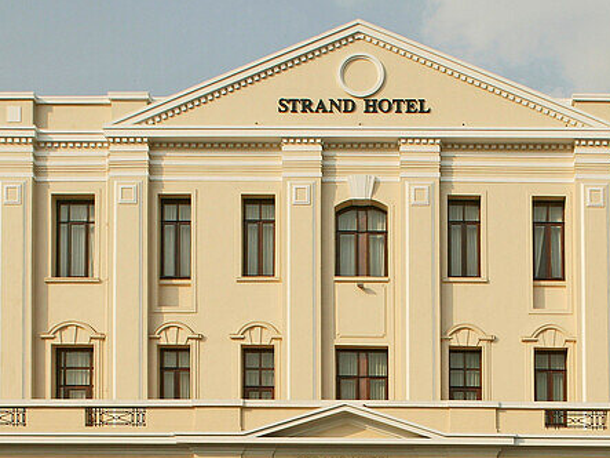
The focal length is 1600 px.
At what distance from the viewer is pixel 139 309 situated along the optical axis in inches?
1662

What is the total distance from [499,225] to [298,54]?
6947mm

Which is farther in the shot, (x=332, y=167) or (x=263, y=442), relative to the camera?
(x=332, y=167)

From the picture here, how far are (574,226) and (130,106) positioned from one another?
12.2 m

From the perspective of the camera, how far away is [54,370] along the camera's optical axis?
141ft

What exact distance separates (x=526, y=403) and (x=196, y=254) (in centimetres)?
1034

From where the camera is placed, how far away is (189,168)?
42945mm

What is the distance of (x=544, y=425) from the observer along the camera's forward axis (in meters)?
36.7

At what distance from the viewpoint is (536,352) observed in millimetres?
42206

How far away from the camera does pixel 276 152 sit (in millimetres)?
42823

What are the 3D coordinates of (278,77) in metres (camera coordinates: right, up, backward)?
(-0.68, 3.98, -42.82)

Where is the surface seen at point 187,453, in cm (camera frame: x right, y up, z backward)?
(-267, -511, -3673)

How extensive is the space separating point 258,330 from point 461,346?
212 inches

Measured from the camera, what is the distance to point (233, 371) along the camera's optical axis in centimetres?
4217

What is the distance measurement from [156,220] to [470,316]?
870 cm

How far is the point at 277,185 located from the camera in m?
42.7

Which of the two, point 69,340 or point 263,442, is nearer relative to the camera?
point 263,442

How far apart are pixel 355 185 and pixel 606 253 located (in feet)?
22.5

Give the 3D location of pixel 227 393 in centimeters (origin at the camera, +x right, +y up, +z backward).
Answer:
(-201, -429, -4190)

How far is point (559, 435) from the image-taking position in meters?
36.4

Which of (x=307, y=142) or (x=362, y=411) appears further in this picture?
(x=307, y=142)
